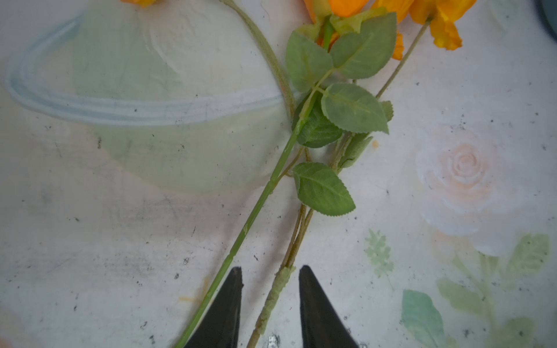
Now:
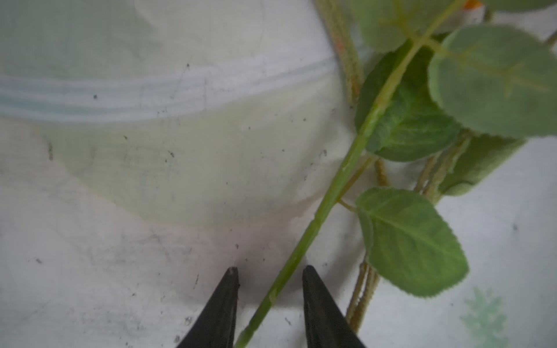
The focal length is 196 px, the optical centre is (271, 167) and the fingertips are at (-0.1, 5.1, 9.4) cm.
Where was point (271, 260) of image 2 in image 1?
[245, 214]
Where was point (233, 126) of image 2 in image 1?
[222, 130]
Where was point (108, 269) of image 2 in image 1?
[130, 224]
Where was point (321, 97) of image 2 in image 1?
[274, 116]
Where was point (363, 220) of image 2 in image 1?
[296, 178]
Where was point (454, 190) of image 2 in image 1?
[345, 164]
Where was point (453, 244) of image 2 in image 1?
[345, 191]
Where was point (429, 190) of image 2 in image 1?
[333, 165]
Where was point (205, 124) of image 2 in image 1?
[205, 129]
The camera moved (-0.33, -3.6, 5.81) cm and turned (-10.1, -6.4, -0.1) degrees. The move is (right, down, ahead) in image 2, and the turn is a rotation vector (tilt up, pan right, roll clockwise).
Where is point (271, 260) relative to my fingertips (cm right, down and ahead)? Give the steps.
Match in image 1: (245, 214)
Lens distortion: small
Corrected for the turn = (245, 214) rotated by (10.1, 6.4, 0.1) degrees = (267, 178)
Shift in y = 178 − 260 = -82 px
Pixels from centre = 178 − 167 = 11 px
Depth = (focal length × move down − pixels from centre × move ahead) ÷ shift = (196 × (-3.6) − 11 × 5.81) ÷ (-82) = (-705.6 − 63.91) ÷ (-82) = -769.51 ÷ (-82) = 9.4 cm
Right of the camera ≈ 0.0 cm
Down from the camera ≈ 4.2 cm
From the fingertips = (right, down, depth) − fingertips = (0.0, 4.2, 9.4) − (-0.1, 5.1, 9.4) = (0.1, -0.9, 0.0) cm
Between the fingers? yes
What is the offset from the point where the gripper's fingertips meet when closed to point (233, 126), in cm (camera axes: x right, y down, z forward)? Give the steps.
Match in image 1: (222, 130)
Lens distortion: small
Corrected for the turn = (222, 130) rotated by (10.1, 6.4, 0.1) degrees = (243, 94)
Shift in y = 94 − 126 = -32 px
Pixels from centre = 94 − 167 = -73 px
Depth = (focal length × move down − pixels from centre × move ahead) ÷ shift = (196 × (-3.6) − (-73) × 5.81) ÷ (-32) = (-705.6 − (-424.13)) ÷ (-32) = -281.47 ÷ (-32) = 8.8 cm
Right of the camera = (x − centre x) × depth ÷ focal length = (233 − 271) × 8.8 ÷ 196 = -1.7 cm
Down from the camera = (y − centre y) × depth ÷ focal length = (126 − 167) × 8.8 ÷ 196 = -1.8 cm
From the fingertips = (right, down, depth) − fingertips = (-1.7, -1.8, 8.8) − (-0.1, 5.1, 9.4) = (-1.6, -6.9, -0.6) cm
Between the fingers? no
